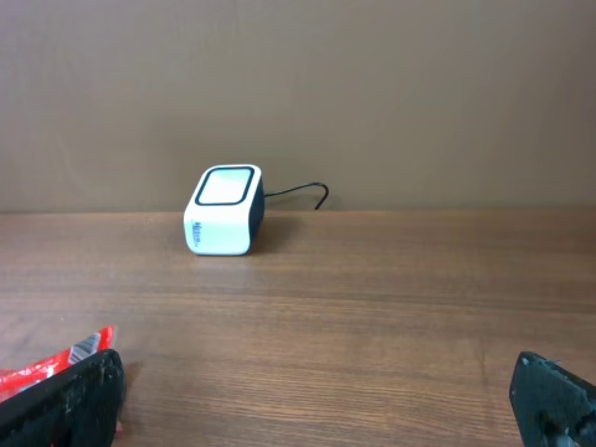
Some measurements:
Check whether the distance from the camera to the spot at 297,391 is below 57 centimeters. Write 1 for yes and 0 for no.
1
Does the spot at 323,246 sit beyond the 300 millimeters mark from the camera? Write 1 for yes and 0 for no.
1
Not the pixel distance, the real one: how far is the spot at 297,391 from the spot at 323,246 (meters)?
0.241 meters
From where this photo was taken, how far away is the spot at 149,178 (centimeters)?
70.1 centimeters
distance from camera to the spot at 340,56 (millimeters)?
554 millimeters
